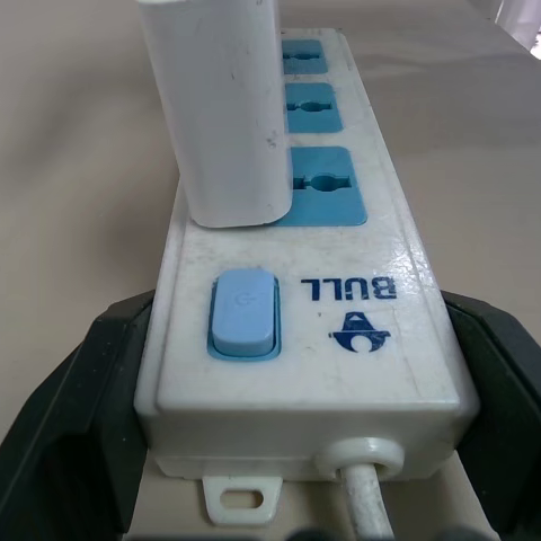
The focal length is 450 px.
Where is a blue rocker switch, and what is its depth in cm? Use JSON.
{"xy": [245, 313], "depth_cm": 8.1}
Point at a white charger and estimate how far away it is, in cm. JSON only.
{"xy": [219, 106], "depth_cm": 8.0}
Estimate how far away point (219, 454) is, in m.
0.083
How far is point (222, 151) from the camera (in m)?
0.087
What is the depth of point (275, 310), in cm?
8.4
